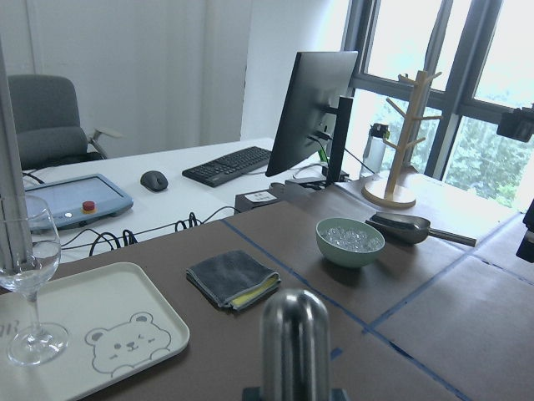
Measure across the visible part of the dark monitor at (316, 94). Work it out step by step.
Actual span ≈ 32.2 cm
Edge pixels: (299, 162), (328, 52)
Span in pixels = √((328 - 299)² + (162 - 52)²) = 114 px
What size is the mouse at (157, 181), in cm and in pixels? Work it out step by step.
Actual span ≈ 8.4 cm
Edge pixels: (140, 181), (167, 181)
Span in pixels = 167 - 140 = 27 px
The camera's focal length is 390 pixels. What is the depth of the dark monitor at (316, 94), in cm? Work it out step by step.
Depth = focal length × actual span / span in pixels = 390 × 32.2 / 114 = 110.2 cm
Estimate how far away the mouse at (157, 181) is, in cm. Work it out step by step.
Depth = focal length × actual span / span in pixels = 390 × 8.4 / 27 = 121.3 cm
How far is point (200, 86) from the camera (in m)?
2.672
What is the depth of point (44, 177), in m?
1.159
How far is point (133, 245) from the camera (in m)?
0.731
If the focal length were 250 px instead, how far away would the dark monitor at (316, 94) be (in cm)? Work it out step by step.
Depth = focal length × actual span / span in pixels = 250 × 32.2 / 114 = 70.6 cm
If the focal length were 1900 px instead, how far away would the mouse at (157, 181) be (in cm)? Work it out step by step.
Depth = focal length × actual span / span in pixels = 1900 × 8.4 / 27 = 591.1 cm
